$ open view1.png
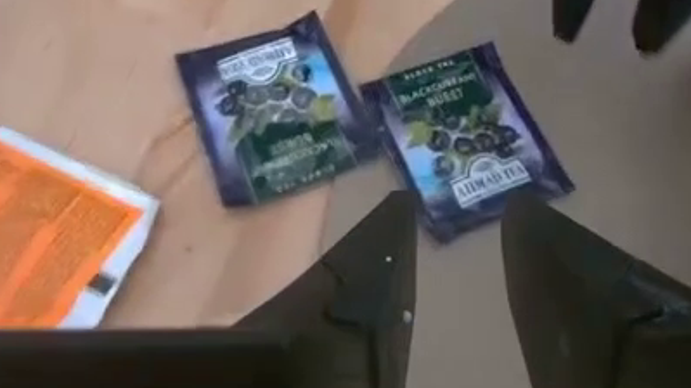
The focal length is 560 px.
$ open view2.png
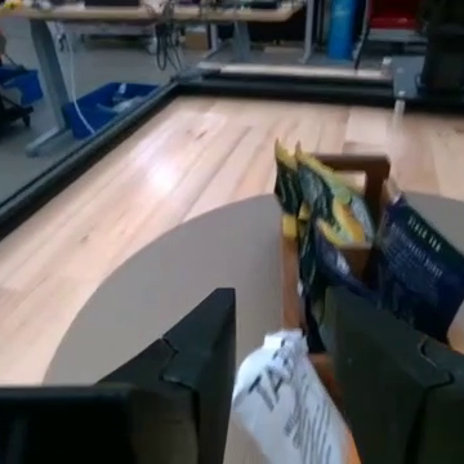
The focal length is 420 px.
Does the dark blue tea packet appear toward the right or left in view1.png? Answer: Right.
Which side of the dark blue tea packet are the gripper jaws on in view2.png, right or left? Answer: Left.
